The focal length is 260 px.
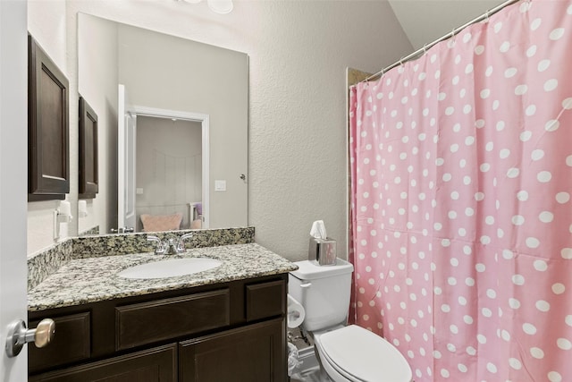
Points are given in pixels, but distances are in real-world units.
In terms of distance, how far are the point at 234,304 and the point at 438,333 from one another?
106 cm

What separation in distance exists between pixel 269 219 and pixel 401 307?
3.13 feet

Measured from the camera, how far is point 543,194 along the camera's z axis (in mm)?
966

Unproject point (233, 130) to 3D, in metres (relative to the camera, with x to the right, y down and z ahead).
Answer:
(-0.32, -0.37, 1.58)

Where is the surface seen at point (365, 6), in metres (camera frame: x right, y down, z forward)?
(0.61, -1.42, 2.02)

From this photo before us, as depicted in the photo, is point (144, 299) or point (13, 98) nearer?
point (13, 98)

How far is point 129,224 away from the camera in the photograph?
4.46 ft

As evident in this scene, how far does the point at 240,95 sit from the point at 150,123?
54 cm

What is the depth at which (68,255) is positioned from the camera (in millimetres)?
1187

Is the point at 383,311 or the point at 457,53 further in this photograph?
the point at 383,311

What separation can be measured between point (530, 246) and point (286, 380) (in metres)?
1.13

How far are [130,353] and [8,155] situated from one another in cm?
73

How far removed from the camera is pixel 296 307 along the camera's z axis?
1.44 metres

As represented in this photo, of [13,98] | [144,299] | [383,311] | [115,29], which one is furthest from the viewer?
[383,311]

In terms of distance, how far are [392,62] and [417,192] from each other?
1295 mm

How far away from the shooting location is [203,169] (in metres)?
1.52

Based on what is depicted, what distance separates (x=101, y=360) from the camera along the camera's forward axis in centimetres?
84

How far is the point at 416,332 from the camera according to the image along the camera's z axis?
1.47 m

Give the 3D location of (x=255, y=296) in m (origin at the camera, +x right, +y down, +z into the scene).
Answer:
(-0.13, 0.43, 1.07)

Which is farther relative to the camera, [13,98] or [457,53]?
[457,53]

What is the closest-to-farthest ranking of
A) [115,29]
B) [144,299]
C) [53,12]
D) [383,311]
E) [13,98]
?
[13,98] → [144,299] → [53,12] → [115,29] → [383,311]

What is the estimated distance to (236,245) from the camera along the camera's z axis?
156 centimetres

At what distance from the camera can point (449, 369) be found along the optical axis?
1.30 meters
